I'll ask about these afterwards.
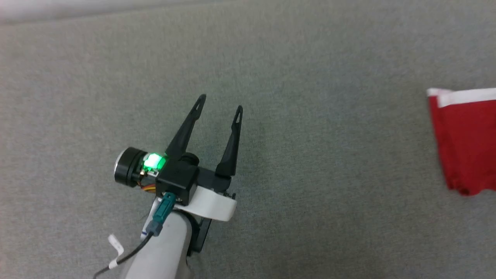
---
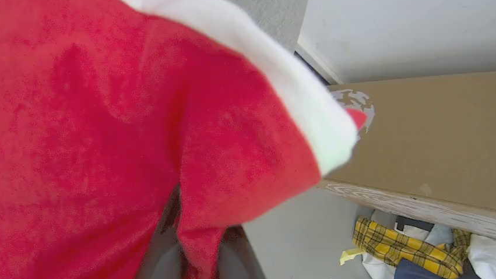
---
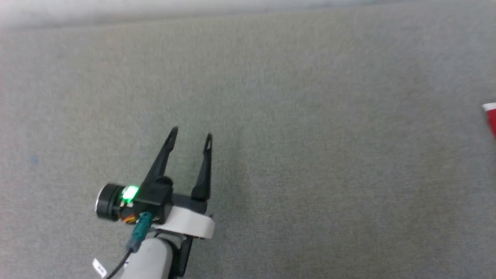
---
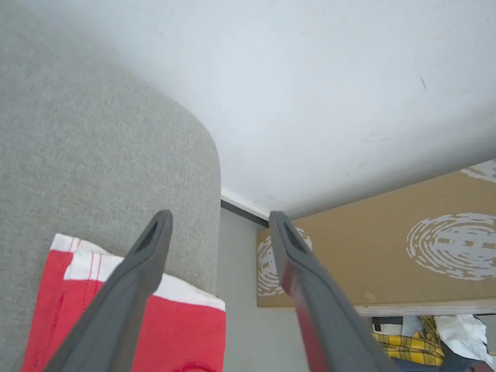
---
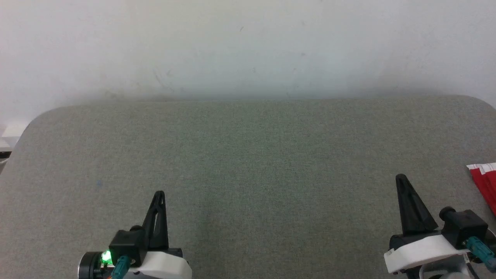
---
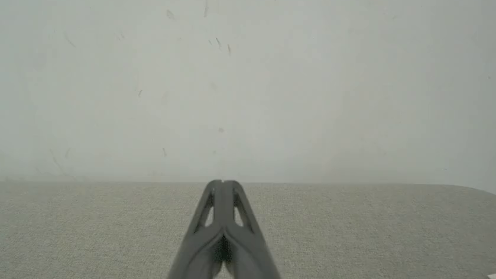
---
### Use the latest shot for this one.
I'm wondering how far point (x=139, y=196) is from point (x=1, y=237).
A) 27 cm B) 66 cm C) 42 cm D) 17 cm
D

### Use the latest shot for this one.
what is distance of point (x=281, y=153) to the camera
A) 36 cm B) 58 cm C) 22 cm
B

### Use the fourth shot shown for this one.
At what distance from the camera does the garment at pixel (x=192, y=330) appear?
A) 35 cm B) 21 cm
B

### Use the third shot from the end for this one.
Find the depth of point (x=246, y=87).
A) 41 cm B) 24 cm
A

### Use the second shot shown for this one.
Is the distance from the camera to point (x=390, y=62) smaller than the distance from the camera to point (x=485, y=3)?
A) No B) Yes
A

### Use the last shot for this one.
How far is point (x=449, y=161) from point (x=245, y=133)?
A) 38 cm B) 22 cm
A

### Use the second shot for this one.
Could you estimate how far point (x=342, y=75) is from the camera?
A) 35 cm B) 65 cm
B

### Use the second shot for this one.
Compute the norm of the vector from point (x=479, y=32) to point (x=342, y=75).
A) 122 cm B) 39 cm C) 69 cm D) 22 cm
D

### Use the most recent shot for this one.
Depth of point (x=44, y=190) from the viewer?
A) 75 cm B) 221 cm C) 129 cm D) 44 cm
D

